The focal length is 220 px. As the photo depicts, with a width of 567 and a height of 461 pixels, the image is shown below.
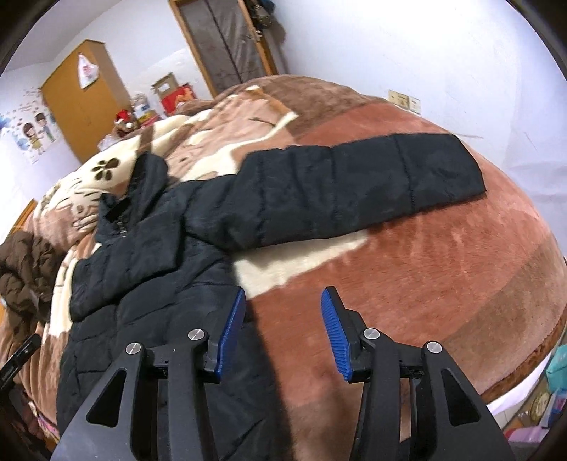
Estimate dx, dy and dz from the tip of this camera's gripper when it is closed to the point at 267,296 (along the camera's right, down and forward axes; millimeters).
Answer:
(-19, 34, 132)

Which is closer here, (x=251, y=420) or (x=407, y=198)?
(x=251, y=420)

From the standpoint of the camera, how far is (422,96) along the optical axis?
809 mm

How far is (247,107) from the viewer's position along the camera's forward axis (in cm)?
73.7

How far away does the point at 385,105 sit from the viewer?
0.361 m

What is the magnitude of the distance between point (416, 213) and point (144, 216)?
49.3 centimetres

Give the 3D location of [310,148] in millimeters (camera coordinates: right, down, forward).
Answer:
(43, -133, 300)

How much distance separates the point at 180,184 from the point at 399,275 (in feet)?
1.385

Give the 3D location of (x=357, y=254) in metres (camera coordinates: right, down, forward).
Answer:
(0.088, 0.018, 0.244)

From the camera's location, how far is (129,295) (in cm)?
30.0

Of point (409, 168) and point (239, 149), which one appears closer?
point (409, 168)

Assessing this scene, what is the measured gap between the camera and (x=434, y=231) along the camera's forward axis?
0.670 ft

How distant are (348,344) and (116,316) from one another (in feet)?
1.316

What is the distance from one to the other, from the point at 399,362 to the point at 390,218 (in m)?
0.210

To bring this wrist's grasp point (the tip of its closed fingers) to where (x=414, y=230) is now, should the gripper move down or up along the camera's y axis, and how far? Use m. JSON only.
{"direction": "up", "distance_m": 0.046}

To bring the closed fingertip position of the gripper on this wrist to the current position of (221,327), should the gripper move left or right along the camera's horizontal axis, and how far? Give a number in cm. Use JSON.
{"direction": "left", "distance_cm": 2.5}

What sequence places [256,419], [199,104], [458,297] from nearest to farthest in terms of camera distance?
[256,419] → [458,297] → [199,104]

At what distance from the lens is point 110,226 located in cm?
42.6

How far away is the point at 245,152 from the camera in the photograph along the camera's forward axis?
1.603 ft

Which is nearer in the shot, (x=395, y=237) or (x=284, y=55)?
(x=395, y=237)

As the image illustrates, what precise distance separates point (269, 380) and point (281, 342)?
47mm

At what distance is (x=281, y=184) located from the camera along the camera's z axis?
11.01 inches

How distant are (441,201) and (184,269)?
0.356 m

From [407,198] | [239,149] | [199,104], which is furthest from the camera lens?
[199,104]

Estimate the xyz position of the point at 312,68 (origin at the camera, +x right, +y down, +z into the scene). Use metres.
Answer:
(0.302, -1.665, 1.647)

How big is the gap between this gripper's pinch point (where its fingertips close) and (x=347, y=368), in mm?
69

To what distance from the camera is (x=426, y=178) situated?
8.53 inches
